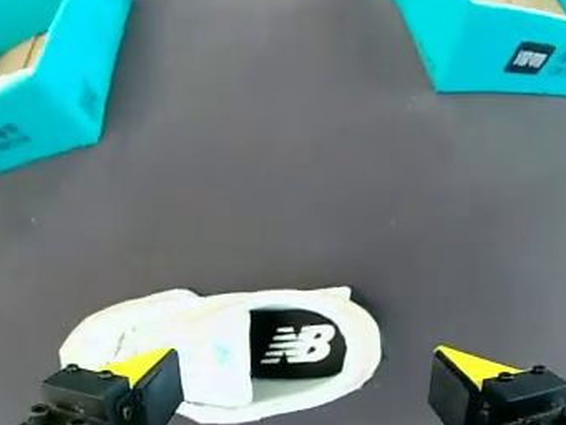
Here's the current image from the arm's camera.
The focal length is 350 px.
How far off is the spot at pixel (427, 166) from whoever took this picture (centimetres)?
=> 33.7
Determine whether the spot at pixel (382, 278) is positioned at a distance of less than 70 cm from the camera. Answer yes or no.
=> yes
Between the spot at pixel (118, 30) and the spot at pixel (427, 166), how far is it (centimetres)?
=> 46.6
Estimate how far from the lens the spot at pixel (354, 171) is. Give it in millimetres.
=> 342
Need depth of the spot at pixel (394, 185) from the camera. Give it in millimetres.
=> 335
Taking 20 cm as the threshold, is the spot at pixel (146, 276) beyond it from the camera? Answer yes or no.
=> yes
